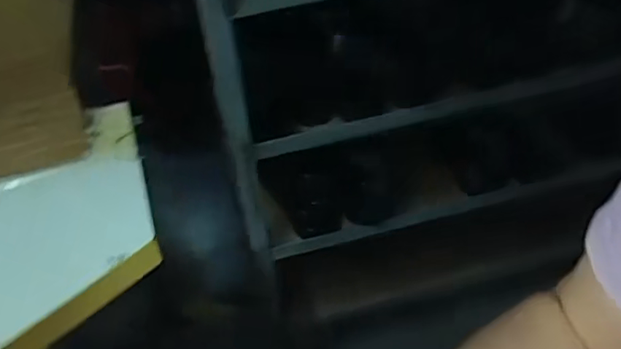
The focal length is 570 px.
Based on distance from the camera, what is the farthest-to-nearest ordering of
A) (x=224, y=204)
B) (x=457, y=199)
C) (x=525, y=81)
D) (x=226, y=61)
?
(x=224, y=204) → (x=457, y=199) → (x=525, y=81) → (x=226, y=61)

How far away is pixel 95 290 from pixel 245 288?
805 mm

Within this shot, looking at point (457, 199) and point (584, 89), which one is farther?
point (457, 199)

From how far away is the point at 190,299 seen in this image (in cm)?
129.5

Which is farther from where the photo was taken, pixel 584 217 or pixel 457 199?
pixel 584 217

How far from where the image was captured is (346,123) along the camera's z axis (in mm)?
832

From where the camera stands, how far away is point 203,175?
167.8 centimetres

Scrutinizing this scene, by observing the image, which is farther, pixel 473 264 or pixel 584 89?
pixel 473 264

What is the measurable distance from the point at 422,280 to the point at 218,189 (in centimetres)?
75.3

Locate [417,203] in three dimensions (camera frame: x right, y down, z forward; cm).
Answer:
(18.2, 4.9, 101.1)

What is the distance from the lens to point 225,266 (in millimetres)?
1317

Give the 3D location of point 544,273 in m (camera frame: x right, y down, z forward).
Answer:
(0.477, 0.202, 1.243)

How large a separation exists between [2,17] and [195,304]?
0.807 meters

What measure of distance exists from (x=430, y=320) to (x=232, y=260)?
1.470 ft

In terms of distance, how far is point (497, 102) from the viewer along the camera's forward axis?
911 mm

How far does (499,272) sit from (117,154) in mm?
852

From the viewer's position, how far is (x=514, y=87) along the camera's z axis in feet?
2.988

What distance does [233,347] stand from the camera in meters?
1.296

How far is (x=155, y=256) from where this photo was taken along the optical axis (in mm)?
566

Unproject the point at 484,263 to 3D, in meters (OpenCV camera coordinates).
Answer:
(0.339, 0.174, 1.178)

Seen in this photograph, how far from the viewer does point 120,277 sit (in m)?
0.546

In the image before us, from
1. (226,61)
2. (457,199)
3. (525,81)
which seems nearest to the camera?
(226,61)

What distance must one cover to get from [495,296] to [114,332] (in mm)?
814
